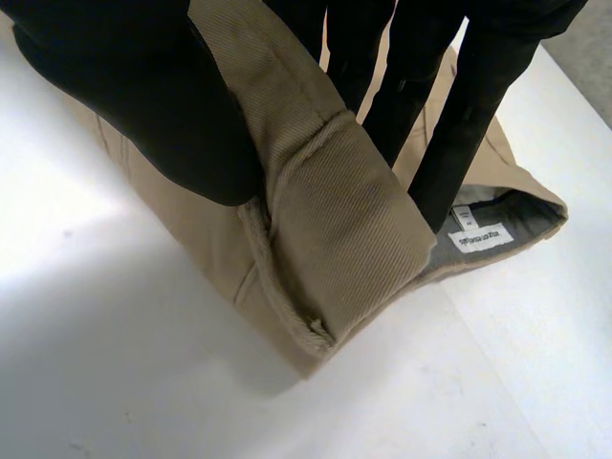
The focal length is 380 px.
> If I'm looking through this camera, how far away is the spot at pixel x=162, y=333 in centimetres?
15.0 cm
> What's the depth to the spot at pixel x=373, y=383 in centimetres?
18.1 cm
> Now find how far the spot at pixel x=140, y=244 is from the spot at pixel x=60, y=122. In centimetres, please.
6.5 cm
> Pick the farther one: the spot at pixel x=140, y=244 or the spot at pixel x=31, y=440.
The spot at pixel x=140, y=244
